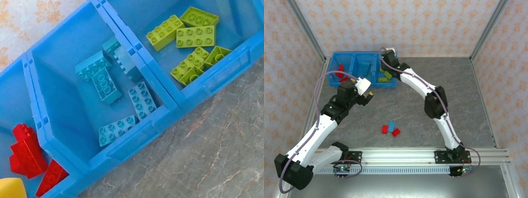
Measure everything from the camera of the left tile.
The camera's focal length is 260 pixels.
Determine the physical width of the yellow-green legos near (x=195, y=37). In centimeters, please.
About 3.3 cm.
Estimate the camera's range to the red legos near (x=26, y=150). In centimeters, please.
About 41.8 cm.
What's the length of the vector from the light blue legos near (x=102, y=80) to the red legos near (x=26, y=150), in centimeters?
About 17.0 cm.
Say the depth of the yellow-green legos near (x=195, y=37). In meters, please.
About 0.406 m.
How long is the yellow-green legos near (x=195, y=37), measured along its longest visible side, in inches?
About 2.5 in.
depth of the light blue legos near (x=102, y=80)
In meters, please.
About 0.445 m.
